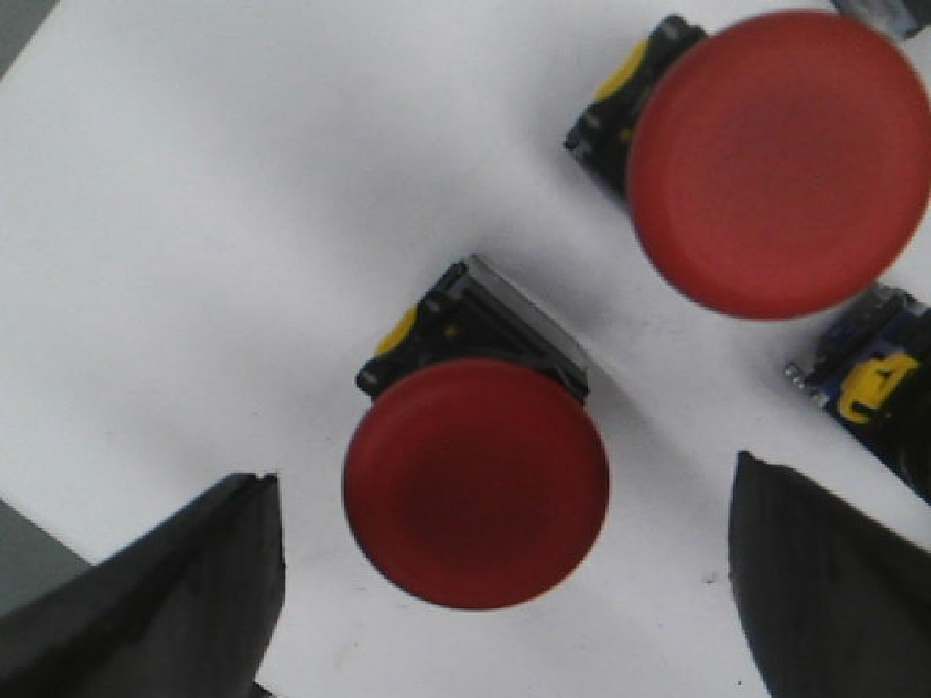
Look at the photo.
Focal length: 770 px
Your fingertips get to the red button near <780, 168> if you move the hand 3.5 centimeters to the right, 5.8 centimeters up and 0.0 centimeters forward.
